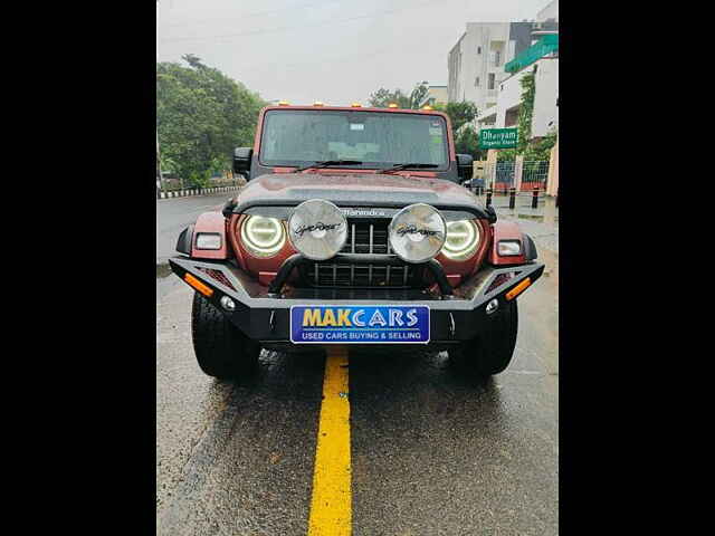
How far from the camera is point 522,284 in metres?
2.21

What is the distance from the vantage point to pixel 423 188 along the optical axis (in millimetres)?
2604

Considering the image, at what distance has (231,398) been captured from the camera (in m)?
2.56

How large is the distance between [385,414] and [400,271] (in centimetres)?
79

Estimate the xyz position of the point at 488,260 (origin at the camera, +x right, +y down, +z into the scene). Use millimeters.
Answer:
(727, -40, 2396)

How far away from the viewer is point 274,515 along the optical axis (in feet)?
5.41

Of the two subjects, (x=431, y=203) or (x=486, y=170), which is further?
(x=486, y=170)

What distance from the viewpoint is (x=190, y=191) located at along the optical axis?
1184 inches

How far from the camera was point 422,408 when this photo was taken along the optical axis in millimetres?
2455

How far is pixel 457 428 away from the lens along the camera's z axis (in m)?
2.27

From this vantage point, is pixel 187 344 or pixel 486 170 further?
pixel 486 170

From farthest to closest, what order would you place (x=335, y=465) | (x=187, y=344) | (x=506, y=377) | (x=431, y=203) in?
1. (x=187, y=344)
2. (x=506, y=377)
3. (x=431, y=203)
4. (x=335, y=465)

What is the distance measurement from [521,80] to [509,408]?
2552 cm

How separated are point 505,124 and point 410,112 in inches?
1030

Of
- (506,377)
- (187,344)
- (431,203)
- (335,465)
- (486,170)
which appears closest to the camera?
(335,465)

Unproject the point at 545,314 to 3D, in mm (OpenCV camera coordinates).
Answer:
(1951, 481, 4484)

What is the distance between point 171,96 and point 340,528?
102ft

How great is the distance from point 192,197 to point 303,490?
28.0m

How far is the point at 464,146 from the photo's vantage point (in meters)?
30.6

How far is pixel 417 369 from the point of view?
117 inches

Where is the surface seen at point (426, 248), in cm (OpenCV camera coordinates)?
(34, -10, 216)

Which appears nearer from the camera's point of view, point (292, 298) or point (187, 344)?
point (292, 298)

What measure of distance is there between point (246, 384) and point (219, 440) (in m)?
0.59
